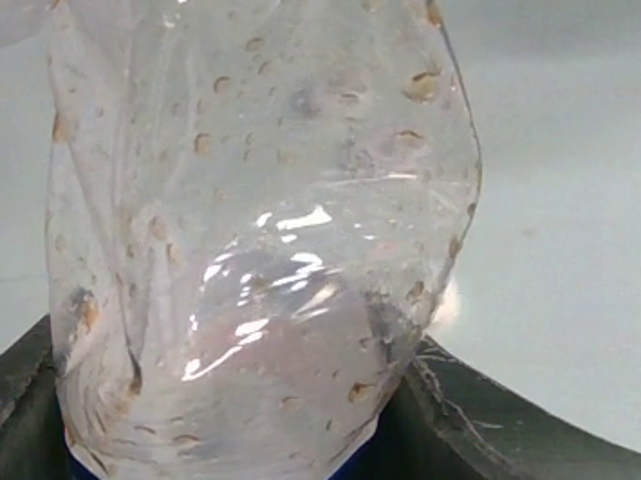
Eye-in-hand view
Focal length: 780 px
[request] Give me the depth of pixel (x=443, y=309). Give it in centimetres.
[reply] Its depth is about 31.3 cm.
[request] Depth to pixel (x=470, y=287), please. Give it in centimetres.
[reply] About 31.7 cm from the camera.
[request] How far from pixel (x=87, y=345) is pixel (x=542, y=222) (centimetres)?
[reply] approx 26.3 cm
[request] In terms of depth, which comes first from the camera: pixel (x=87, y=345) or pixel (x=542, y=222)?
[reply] Pixel (x=87, y=345) is closer.
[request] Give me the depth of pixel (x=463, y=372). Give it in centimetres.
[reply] Pixel (x=463, y=372) sits about 10.0 cm away.
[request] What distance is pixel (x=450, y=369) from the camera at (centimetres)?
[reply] Roughly 10.1 cm.
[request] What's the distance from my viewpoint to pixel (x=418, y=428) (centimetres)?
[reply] That's 8.8 cm.
